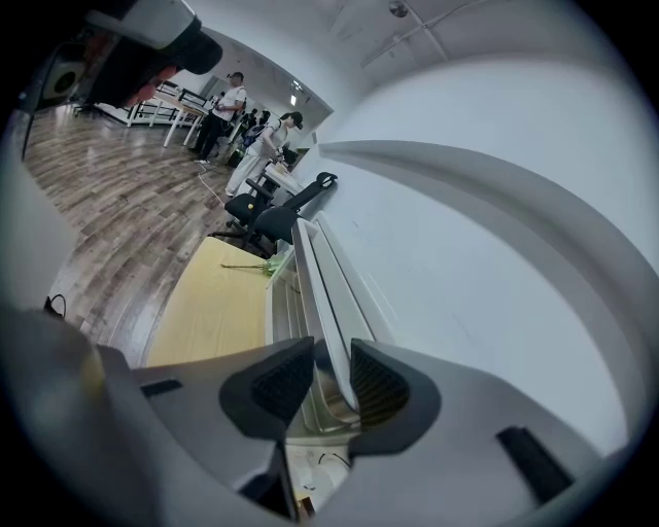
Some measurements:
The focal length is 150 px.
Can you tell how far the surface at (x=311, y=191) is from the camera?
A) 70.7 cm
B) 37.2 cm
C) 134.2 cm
C)
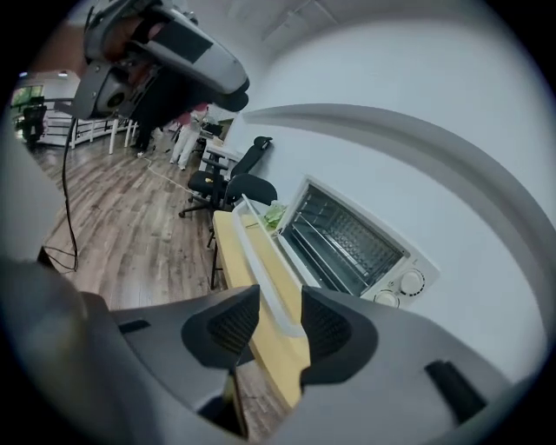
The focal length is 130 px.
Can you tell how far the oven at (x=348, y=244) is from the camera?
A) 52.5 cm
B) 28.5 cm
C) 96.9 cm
A)
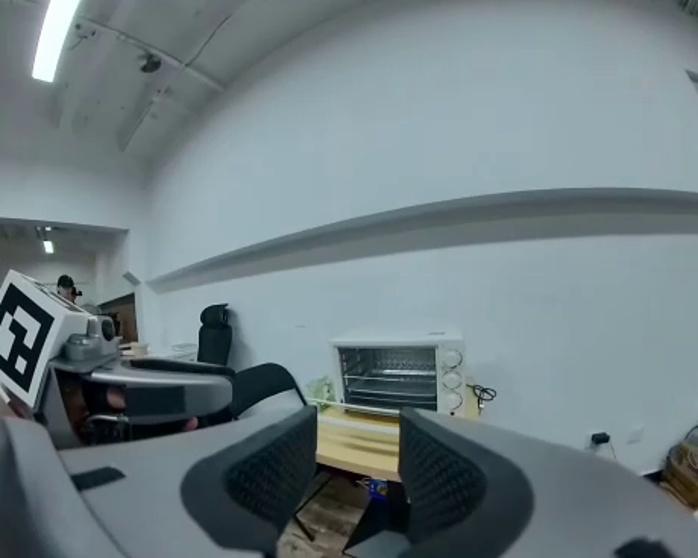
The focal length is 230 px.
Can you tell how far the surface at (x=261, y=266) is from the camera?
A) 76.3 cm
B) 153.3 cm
B)
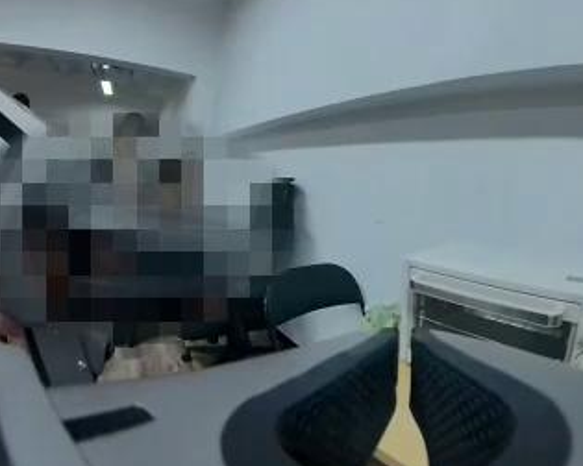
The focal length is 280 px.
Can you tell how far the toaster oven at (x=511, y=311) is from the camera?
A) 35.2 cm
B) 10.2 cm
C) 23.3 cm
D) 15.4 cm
A)
